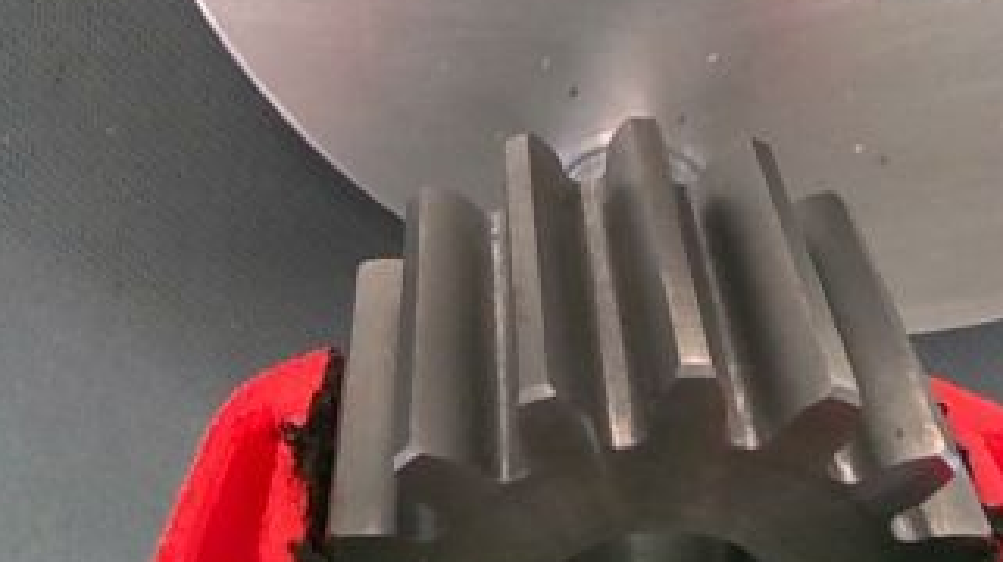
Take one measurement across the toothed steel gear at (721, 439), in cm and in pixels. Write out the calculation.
Real span ≈ 3.8 cm
Edges: (332, 503), (933, 405)
Span in pixels = √((933 - 332)² + (503 - 405)²) = 609 px
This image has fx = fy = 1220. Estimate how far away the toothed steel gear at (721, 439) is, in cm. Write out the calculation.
Distance = focal length · real span / span in pixels = 1220 · 3.8 / 609 = 7.6 cm
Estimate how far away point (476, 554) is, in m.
0.076
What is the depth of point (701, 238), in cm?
8.5
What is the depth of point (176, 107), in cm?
12.5
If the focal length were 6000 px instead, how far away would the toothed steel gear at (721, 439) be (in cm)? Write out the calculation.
Distance = focal length · real span / span in pixels = 6000 · 3.8 / 609 = 37.4 cm
